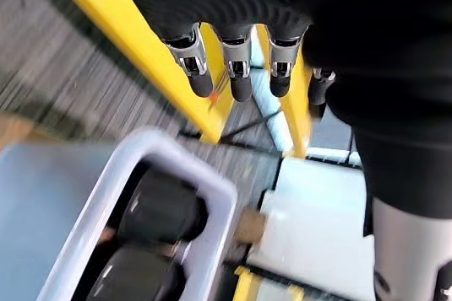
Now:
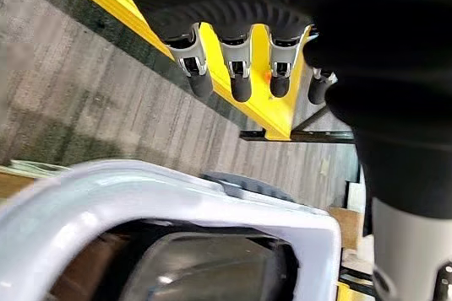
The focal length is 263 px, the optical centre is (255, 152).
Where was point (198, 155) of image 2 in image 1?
hidden
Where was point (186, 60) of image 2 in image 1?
on the gripper
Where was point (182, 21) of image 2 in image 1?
on the gripper
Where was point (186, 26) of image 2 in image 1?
on the gripper
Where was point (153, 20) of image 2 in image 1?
on the gripper
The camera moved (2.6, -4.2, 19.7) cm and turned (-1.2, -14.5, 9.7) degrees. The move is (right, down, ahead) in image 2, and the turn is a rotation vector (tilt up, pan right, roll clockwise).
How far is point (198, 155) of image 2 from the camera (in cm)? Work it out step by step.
Same point in image 1: hidden, so can't triangulate
Depth by eye ≈ 77.0 cm
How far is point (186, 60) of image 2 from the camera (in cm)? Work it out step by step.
Same point in image 1: it moves with the camera, so can't triangulate
Depth by eye ≈ 14.2 cm
